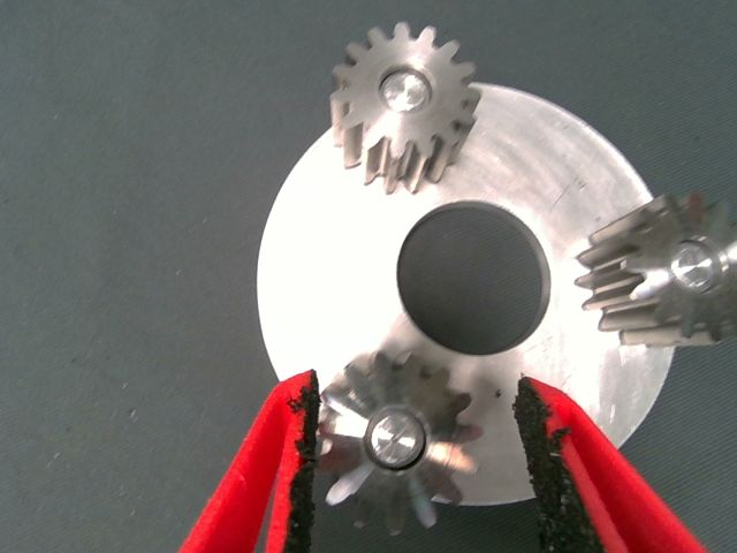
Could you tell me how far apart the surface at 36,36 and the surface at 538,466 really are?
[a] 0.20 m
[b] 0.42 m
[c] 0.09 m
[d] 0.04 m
a
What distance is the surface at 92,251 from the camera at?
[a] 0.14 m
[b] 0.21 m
a
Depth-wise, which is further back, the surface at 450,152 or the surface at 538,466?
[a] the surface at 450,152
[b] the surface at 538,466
a
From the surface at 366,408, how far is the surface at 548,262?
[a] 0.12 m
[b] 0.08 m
b
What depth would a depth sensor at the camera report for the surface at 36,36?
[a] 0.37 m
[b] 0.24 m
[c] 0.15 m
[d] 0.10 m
c
